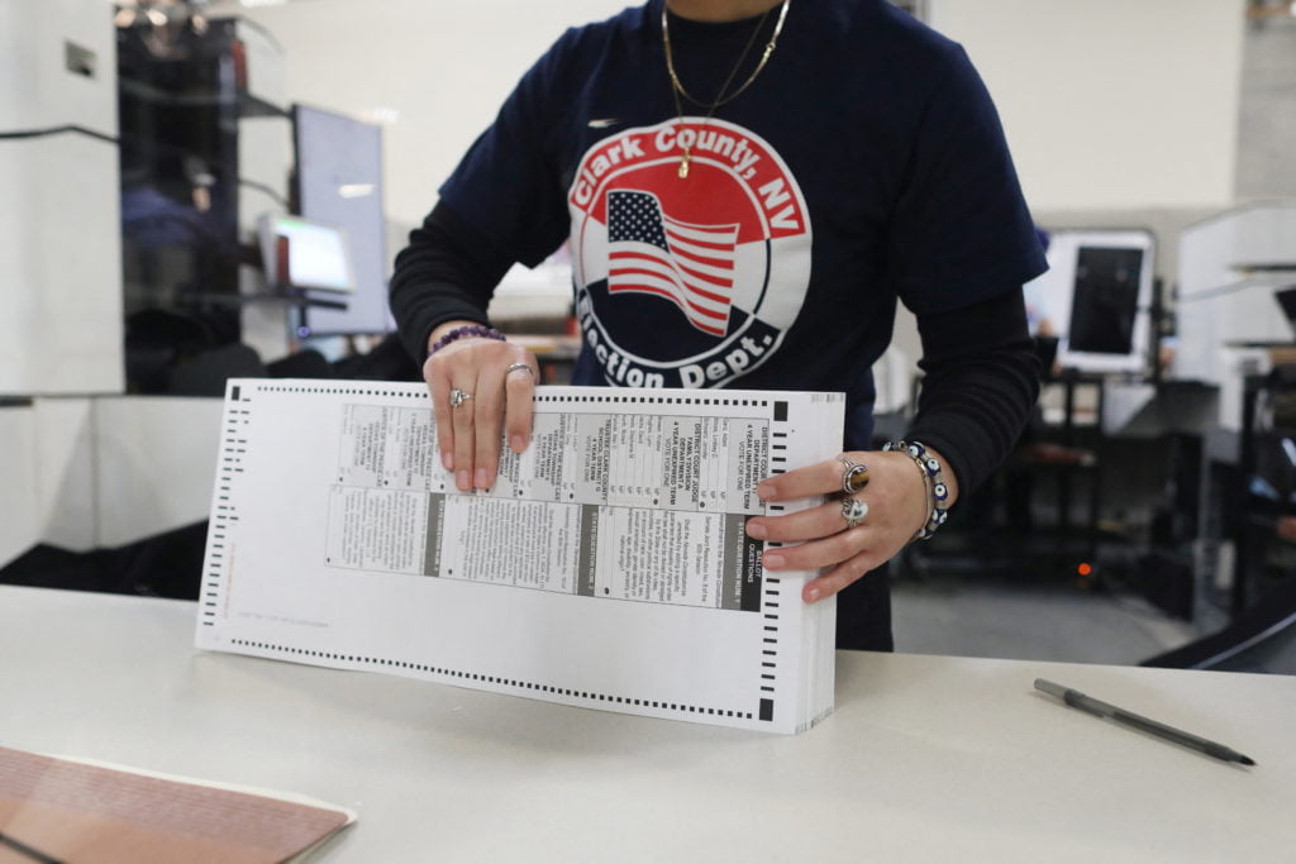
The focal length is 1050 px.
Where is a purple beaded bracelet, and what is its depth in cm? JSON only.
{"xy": [466, 334], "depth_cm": 87.0}
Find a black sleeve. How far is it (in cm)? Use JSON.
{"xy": [976, 385], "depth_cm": 84.6}
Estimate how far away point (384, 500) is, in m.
0.782
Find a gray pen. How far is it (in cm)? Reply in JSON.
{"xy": [1142, 721], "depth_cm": 70.0}
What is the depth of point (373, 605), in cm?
78.2
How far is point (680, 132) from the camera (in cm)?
94.4
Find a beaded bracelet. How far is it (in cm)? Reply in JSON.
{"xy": [930, 482], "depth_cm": 75.3}
